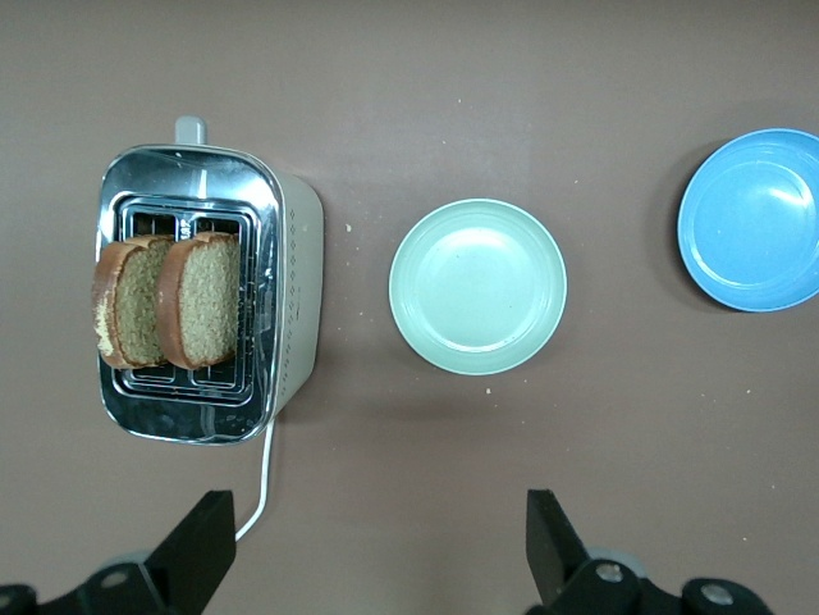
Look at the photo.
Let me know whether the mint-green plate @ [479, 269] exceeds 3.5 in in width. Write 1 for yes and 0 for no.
1
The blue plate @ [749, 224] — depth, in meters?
0.554 m.
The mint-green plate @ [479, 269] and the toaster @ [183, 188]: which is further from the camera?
The mint-green plate.
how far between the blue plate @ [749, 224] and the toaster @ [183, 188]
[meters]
0.584 m.
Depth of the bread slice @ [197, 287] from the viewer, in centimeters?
37.6 cm.
